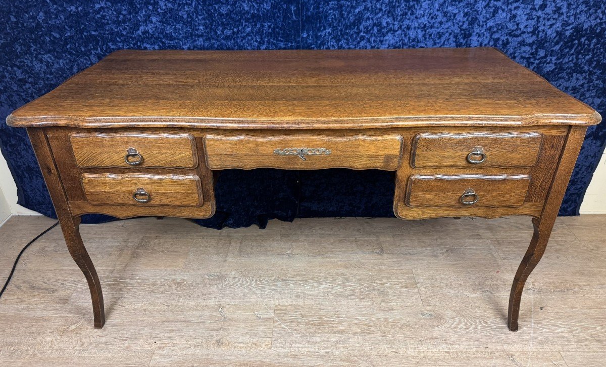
**Which is bigger, really: the brass drawer pull @ 302,152 or the oak desk?**
The oak desk.

**The length of the desk drawer @ 302,152 is what, in cm?**
53 cm.

**If I'm looking through this camera, how far away is the desk drawer @ 302,152, in cm?**
143 cm.

**How far back from the lens is the oak desk, in cm?**
135 cm.

